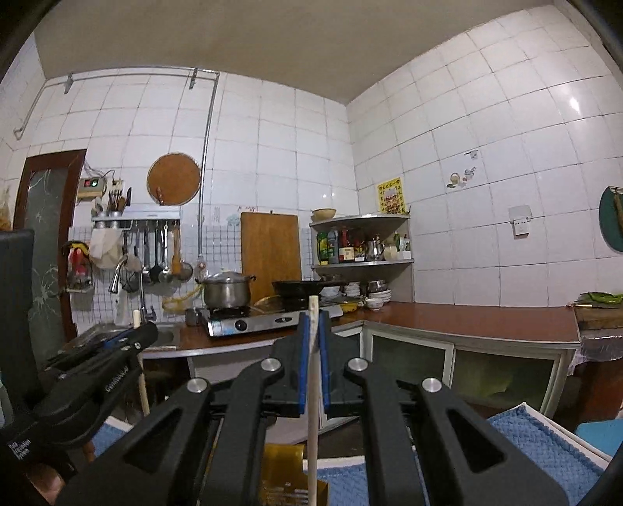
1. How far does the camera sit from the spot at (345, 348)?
0.09 m
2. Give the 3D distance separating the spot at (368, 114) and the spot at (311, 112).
0.54 m
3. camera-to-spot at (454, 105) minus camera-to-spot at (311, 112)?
-0.73 m
